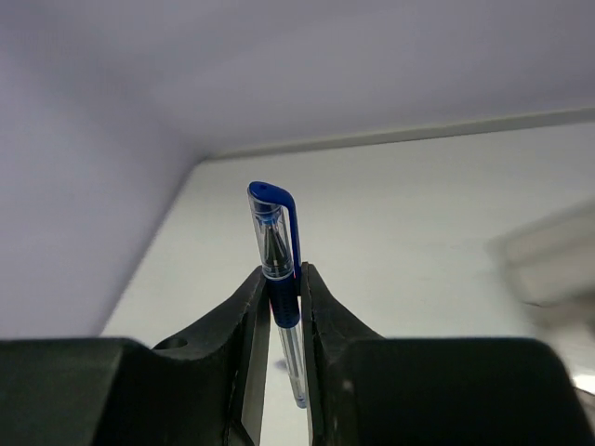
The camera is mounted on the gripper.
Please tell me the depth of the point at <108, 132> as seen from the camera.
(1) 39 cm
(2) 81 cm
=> 2
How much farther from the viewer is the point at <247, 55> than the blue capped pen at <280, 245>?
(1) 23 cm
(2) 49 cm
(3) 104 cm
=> 2
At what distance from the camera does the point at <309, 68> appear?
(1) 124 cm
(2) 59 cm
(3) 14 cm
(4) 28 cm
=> 2
